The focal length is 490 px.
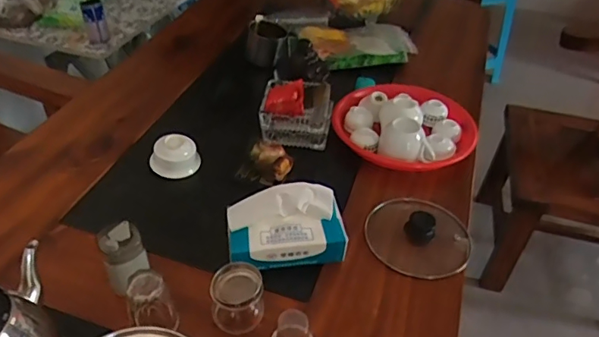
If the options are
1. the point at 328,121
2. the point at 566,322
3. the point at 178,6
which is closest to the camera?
the point at 328,121

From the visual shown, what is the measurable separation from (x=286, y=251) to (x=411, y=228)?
185mm

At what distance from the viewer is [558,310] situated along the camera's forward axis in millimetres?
1459

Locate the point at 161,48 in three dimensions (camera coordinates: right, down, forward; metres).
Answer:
(-0.333, -0.291, 1.188)

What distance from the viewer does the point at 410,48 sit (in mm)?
1134

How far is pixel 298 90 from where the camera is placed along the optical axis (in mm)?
900

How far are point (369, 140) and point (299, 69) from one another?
24.8 centimetres

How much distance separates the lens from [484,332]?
1439 millimetres

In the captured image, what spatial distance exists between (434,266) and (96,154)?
588mm

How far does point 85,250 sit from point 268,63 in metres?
0.596

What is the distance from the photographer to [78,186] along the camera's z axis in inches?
31.14

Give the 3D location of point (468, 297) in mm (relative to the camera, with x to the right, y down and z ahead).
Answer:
(495, 378, 1469)

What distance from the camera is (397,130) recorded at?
82.0cm

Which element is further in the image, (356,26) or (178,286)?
(356,26)

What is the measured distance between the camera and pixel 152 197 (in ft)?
2.585

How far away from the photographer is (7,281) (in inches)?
24.82

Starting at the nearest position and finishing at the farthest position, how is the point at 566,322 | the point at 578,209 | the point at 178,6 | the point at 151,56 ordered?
the point at 151,56, the point at 578,209, the point at 566,322, the point at 178,6

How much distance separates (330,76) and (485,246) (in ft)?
3.291

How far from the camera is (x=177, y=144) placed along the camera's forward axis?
81.8 cm

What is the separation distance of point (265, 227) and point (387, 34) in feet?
2.328

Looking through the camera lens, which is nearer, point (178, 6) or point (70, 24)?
point (70, 24)

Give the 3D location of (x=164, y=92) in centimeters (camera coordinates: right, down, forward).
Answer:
(-28.8, -16.3, 104.8)
